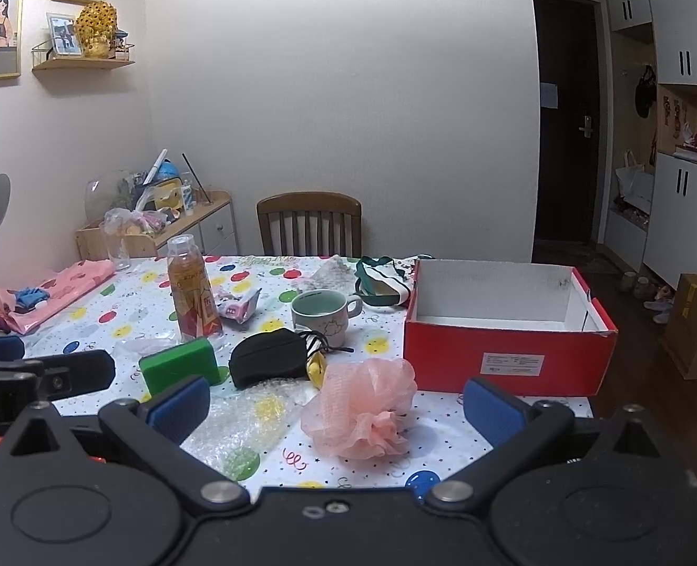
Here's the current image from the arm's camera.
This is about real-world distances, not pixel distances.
How far are point (x=411, y=19) and point (x=90, y=162) from each other? -> 130 centimetres
what is distance of point (x=51, y=341) to the camera -> 65 centimetres
Is the distance from the camera to point (x=489, y=196) greater than the distance to point (x=411, y=19)? -> yes
Is point (x=334, y=475) in front of point (x=44, y=385), as seen from the camera? -> no
Give the 3D distance separating point (x=489, y=196) and point (x=334, y=475). -> 135 centimetres
In this picture, how far from the camera is point (x=90, y=162)? -> 113 centimetres
Tell me the distance from the viewpoint to point (x=357, y=222). -> 147 centimetres
